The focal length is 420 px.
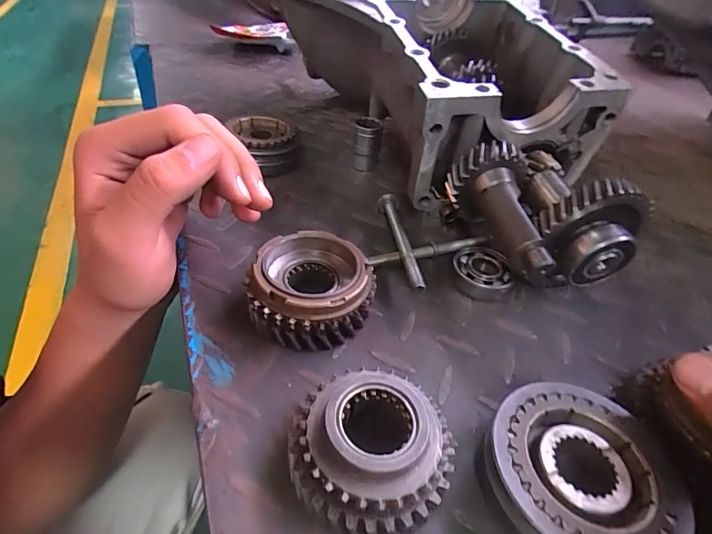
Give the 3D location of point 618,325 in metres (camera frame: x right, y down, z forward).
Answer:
(0.154, 0.035, 0.247)

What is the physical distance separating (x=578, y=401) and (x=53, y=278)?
67.20 inches

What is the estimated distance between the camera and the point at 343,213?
1.022ft

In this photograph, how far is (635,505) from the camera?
0.150 meters

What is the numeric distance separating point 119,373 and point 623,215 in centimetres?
31.1

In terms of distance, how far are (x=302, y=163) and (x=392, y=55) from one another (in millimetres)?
111

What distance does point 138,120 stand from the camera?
199 millimetres

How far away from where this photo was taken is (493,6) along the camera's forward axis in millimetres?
352

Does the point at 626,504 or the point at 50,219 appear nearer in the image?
the point at 626,504

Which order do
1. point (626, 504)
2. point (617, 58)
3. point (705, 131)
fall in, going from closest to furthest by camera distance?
point (626, 504) → point (705, 131) → point (617, 58)

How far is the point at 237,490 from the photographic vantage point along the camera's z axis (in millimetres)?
158

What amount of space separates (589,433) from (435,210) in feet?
0.558

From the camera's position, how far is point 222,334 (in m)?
0.215

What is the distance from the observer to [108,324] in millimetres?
240

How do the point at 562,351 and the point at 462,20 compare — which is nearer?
the point at 562,351

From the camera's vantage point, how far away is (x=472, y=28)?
1.156ft

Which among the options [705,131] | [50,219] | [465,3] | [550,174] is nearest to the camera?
[550,174]

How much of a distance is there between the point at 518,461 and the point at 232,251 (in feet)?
0.637

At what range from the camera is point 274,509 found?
15.5cm

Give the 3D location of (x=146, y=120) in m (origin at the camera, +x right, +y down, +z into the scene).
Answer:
(-0.099, -0.069, 0.198)

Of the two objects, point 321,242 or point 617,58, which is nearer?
point 321,242

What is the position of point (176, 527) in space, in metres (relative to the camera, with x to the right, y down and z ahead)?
(-0.172, 0.249, 0.403)

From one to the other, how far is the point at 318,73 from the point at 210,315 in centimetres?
33.3
